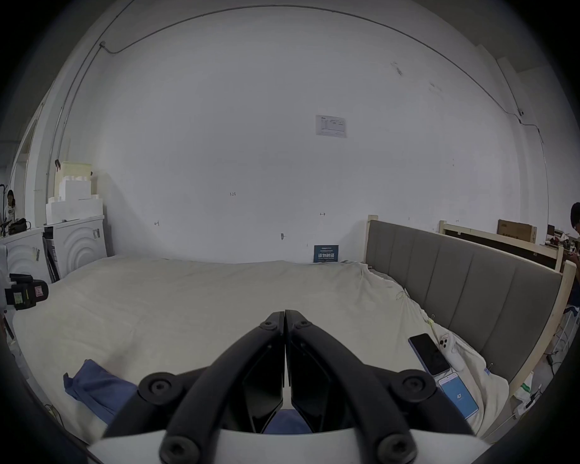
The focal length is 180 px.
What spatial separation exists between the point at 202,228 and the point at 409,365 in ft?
4.351

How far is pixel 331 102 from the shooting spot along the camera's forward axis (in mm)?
1084

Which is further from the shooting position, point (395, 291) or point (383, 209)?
point (383, 209)

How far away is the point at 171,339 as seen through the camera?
1.304ft

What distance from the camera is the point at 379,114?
110.7cm

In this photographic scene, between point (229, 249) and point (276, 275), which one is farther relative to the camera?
point (229, 249)

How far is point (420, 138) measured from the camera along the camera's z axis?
1143 mm

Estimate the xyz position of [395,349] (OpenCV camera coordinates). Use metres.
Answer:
(0.305, 0.338, 0.385)

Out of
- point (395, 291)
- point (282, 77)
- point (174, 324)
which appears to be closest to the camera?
point (174, 324)

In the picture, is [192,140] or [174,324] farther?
[192,140]

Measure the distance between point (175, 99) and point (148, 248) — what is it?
49.30 inches

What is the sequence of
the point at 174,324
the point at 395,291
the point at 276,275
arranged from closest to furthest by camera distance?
1. the point at 174,324
2. the point at 395,291
3. the point at 276,275

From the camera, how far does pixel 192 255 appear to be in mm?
1195

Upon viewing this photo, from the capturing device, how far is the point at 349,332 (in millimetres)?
489

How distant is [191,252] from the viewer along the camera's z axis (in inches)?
46.92

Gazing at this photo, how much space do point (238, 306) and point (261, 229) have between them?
0.646m

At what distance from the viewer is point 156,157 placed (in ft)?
3.498

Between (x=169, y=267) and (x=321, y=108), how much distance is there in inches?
58.92

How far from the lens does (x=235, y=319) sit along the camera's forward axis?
0.549 m

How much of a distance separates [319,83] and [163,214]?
1.549 meters

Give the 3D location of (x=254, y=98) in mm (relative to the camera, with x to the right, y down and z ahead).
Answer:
(-250, -963, 1050)

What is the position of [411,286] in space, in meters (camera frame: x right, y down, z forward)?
(0.526, 0.236, 0.640)

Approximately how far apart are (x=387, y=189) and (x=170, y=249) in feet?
5.626
